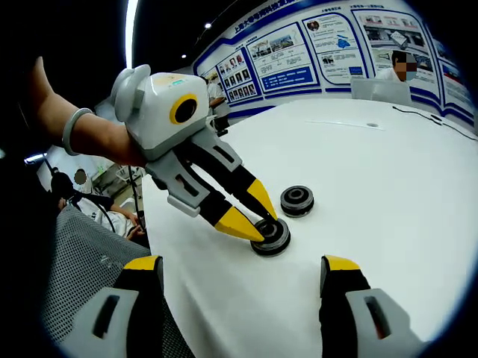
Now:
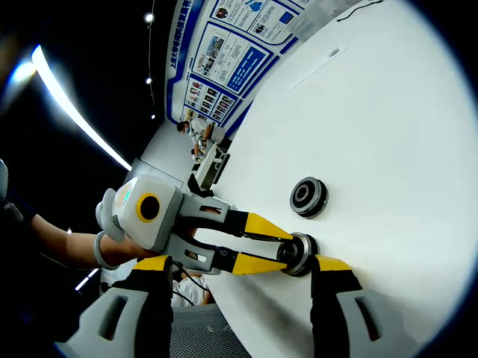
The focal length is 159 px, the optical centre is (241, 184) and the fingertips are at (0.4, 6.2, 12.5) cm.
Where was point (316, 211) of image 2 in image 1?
[298, 213]
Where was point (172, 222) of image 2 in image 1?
[180, 141]
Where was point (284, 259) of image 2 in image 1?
[259, 232]
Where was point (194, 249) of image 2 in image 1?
[188, 179]
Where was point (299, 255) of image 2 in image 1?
[276, 236]
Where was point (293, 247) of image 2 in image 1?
[274, 227]
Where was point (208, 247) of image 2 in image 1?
[205, 185]
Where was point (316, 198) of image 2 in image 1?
[304, 205]
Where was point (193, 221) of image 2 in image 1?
[197, 153]
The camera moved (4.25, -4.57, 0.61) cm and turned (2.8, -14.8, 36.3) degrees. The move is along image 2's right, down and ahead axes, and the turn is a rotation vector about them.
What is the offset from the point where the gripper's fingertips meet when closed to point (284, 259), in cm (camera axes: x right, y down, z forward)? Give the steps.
In image 1: (259, 232)
Lens distortion: too large to triangulate
Depth by eye ≈ 13.3 cm
Right of the camera ≈ 4.0 cm
Down from the camera ≈ 7.0 cm
Offset = (right, down, depth) - fingertips = (4.0, 7.0, 13.3) - (0.4, 6.2, 12.5) = (3.6, 0.8, 0.8) cm
Would the fingertips close on that exact spot? maybe
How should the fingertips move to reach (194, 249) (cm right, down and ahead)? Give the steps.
In image 1: (188, 179)
Lens distortion: too large to triangulate
Depth by eye ≈ 14.3 cm
Right of the camera ≈ -4.7 cm
Down from the camera ≈ 6.4 cm
Offset = (right, down, depth) - fingertips = (-4.7, 6.4, 14.3) - (0.4, 6.2, 12.5) = (-5.1, 0.2, 1.8) cm
Would the fingertips close on that exact spot? no
